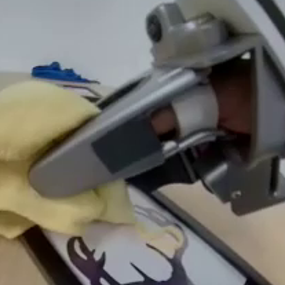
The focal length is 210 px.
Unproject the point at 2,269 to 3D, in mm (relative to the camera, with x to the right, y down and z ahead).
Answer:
(-93, 78, 99)

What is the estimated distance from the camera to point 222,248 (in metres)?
0.181

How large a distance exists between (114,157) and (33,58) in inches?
35.49

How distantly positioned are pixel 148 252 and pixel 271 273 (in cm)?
15.2

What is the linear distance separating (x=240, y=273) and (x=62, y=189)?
0.561 feet

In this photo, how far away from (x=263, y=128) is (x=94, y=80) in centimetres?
85.9

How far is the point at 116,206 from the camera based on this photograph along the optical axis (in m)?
0.147

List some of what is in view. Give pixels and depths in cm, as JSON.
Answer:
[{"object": "yellow cloth", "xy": [0, 167], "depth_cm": 10.9}]

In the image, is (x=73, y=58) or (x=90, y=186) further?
(x=73, y=58)

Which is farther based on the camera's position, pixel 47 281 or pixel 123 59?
pixel 123 59

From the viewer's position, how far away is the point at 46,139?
114mm

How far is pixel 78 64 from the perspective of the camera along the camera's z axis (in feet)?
2.833

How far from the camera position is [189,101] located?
12.3cm

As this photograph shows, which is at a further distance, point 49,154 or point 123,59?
point 123,59

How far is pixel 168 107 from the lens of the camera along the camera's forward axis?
122 millimetres

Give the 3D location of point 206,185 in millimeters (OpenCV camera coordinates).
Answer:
(46, 28, 145)

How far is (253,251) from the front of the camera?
0.685ft

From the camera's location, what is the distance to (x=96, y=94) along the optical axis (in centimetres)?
63.5
